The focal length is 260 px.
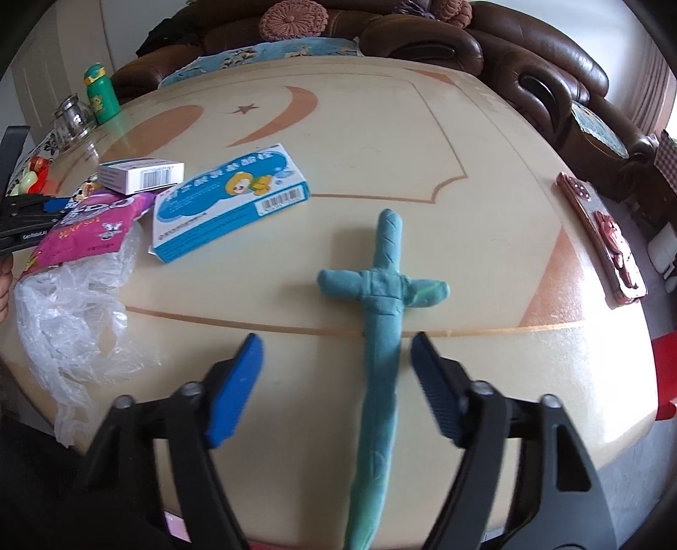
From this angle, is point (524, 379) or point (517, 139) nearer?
point (524, 379)

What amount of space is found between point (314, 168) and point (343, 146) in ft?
0.141

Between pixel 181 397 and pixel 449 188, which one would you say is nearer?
pixel 181 397

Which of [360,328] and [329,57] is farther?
[329,57]

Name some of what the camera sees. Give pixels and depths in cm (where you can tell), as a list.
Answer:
- blue medicine box (228, 203): 15.1 cm
- teal clay sword (381, 338): 11.3 cm
- brown phone case (605, 236)

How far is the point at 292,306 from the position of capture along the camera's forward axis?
13.8cm

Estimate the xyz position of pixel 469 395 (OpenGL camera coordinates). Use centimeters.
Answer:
(4.1, -3.9, -6.8)

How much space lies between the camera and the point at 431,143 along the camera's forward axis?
23.0 centimetres

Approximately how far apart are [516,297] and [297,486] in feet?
0.536

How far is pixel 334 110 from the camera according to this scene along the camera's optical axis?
0.269 meters

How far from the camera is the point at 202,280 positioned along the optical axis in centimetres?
14.6

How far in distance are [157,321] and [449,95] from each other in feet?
1.577

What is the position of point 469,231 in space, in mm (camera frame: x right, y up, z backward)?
(93, 29, -167)

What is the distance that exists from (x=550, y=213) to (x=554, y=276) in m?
0.081

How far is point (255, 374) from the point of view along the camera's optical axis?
3.98 inches

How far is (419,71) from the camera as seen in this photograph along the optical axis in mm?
408

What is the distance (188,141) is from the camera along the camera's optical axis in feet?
0.811

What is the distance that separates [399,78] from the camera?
1.196ft
